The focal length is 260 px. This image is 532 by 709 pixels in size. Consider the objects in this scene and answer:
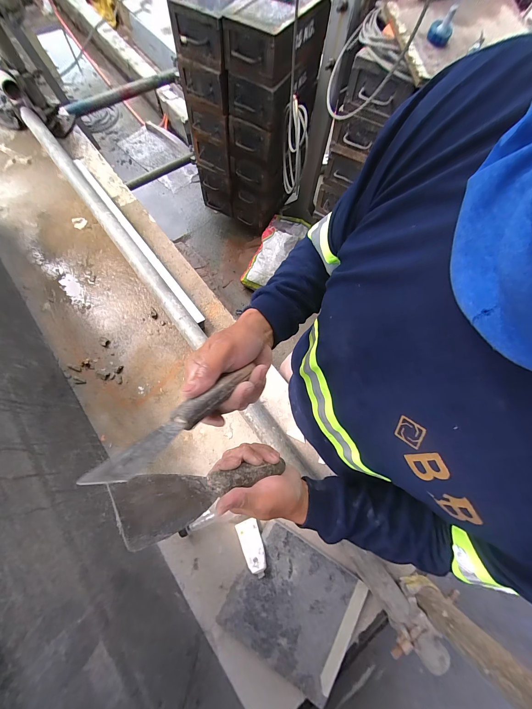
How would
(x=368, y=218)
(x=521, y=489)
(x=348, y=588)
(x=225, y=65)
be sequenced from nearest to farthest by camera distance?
(x=521, y=489) < (x=368, y=218) < (x=348, y=588) < (x=225, y=65)

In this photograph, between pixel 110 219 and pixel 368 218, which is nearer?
pixel 368 218

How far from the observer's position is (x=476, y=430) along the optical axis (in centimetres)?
17.8

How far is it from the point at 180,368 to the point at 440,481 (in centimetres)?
60.8

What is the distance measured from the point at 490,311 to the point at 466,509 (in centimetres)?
16.8

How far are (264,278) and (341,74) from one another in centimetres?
86.3

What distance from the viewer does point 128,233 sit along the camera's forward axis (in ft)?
2.546

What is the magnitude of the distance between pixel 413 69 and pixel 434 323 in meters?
1.057

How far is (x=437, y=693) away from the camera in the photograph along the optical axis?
581 millimetres

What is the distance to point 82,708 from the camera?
0.261 m

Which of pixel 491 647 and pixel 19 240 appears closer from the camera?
pixel 491 647

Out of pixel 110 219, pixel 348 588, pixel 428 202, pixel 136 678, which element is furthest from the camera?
pixel 110 219

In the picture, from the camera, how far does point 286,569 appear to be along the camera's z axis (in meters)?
0.541

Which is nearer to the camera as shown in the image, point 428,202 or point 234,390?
point 428,202

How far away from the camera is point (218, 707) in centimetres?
42.3

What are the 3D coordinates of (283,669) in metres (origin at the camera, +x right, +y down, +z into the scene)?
(0.033, 0.586, 0.488)

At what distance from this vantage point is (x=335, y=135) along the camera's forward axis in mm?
1028

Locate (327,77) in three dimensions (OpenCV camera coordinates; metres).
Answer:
(0.248, -1.112, 1.054)

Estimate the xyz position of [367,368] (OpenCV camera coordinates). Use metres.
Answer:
(0.096, 0.013, 0.248)

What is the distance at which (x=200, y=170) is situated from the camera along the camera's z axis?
1.512 m

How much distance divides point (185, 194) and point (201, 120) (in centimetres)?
83.0

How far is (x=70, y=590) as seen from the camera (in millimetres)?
328

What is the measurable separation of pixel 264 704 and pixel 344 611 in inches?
8.15
